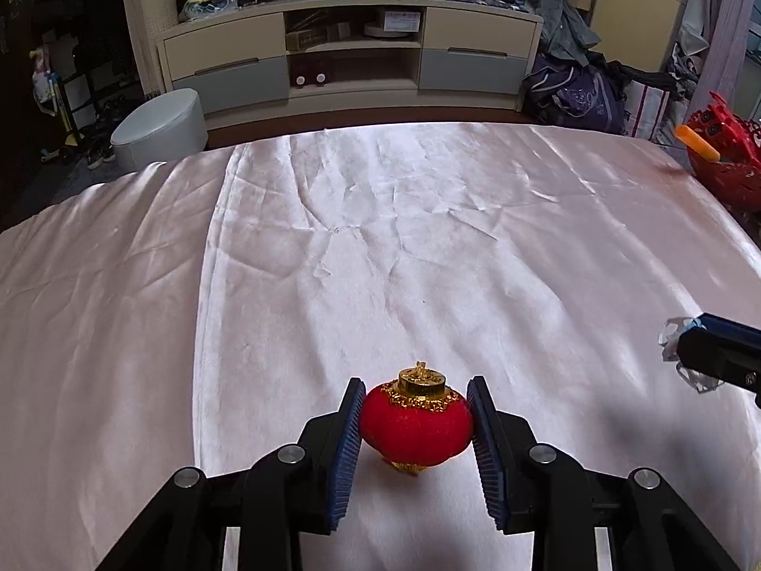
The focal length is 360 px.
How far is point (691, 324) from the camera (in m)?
0.126
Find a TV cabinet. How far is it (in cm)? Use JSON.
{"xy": [355, 55], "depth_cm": 123.0}
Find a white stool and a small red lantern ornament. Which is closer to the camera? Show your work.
White stool: pixel (159, 127), depth ~ 71.8 cm
Small red lantern ornament: pixel (416, 424), depth ~ 9.7 cm
Compare the depths: 9.7 < 71.8
Closer to the camera: small red lantern ornament
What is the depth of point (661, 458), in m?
0.168
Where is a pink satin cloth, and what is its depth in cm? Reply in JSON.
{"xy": [418, 250], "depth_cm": 25.2}
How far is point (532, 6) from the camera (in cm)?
119.9
